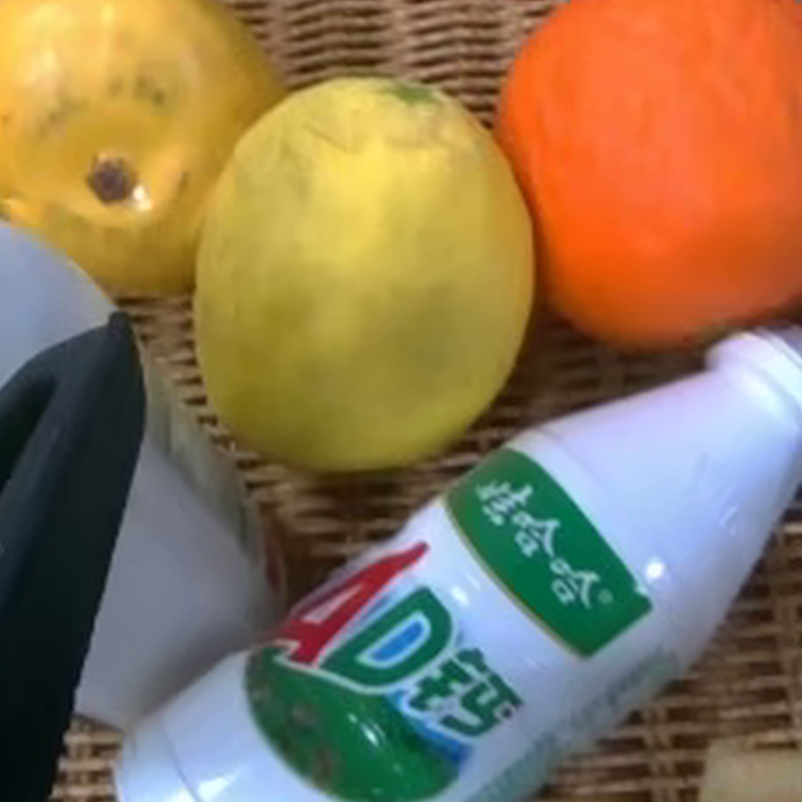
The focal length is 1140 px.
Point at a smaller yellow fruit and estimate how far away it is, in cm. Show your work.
Position in the image: (369, 250)
Opposite edges: (364, 78), (364, 467)
Span in pixels = 467 − 78 = 389 px
Real span ≈ 7.1 cm
Distance from the camera = focal length × real span ÷ span in pixels = 1140 × 7.1 ÷ 389 = 20.8 cm
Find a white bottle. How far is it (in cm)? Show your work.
Position in the image: (369, 737)
Opposite edges: (413, 519), (590, 740)
Span in pixels = √((590 − 413)² + (740 − 519)²) = 283 px
Real span ≈ 4.7 cm
Distance from the camera = focal length × real span ÷ span in pixels = 1140 × 4.7 ÷ 283 = 18.9 cm
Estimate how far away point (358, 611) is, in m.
0.186
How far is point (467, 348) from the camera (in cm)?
20.9
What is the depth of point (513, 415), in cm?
25.3
